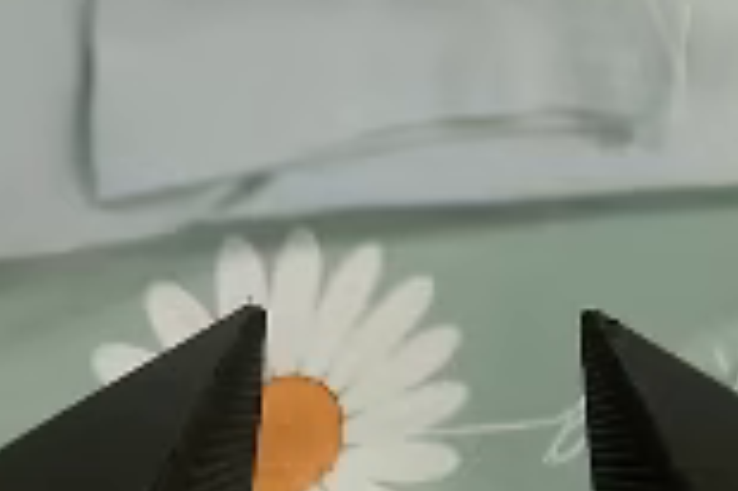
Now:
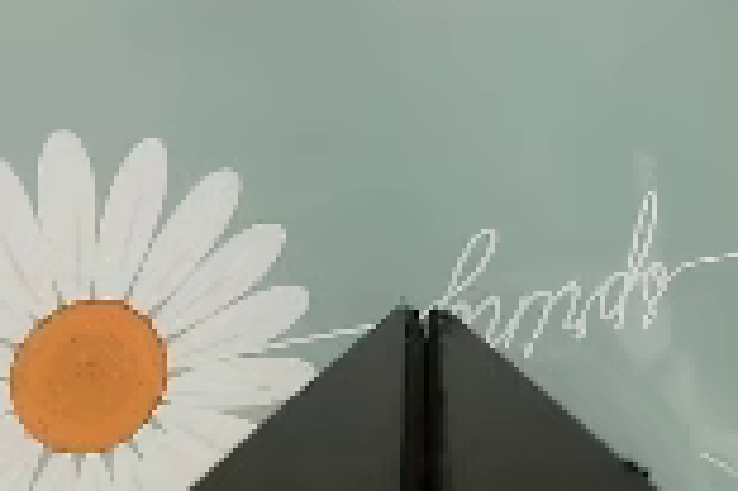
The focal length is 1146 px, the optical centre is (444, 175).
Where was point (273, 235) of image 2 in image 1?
[450, 338]
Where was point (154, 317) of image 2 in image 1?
[341, 395]
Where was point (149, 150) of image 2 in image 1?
[369, 251]
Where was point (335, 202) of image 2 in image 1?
[505, 314]
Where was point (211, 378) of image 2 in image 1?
[376, 454]
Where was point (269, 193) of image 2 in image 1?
[454, 300]
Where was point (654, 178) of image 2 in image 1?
out of view
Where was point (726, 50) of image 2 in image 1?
out of view
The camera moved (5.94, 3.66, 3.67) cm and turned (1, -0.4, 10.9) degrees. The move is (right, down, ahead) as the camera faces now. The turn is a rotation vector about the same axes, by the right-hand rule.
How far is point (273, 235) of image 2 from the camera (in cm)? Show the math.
In image 1: (450, 338)
Lens distortion: small
With the camera's turn undone = (450, 338) rotated by (-1, 0.4, -10.9) degrees = (491, 354)
Parallax in x = 491 - 273 = 218 px
Pixels from centre = 491 - 444 = 47 px
Depth = (focal length * move right - pixels from centre * move ahead) / parallax = (1146 * 5.94 - 47 * 3.67) / 218 = (6807.24 - 172.49) / 218 = 6634.75 / 218 = 30.4 cm
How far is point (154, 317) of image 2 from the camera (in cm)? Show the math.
In image 1: (341, 395)
Lens distortion: small
With the camera's turn undone = (341, 395) rotated by (-1, 0.4, -10.9) degrees = (394, 430)
Parallax in x = 394 - 154 = 240 px
Pixels from centre = 394 - 444 = -50 px
Depth = (focal length * move right - pixels from centre * move ahead) / parallax = (1146 * 5.94 - (-50) * 3.67) / 240 = (6807.24 - (-183.5)) / 240 = 6990.74 / 240 = 29.1 cm
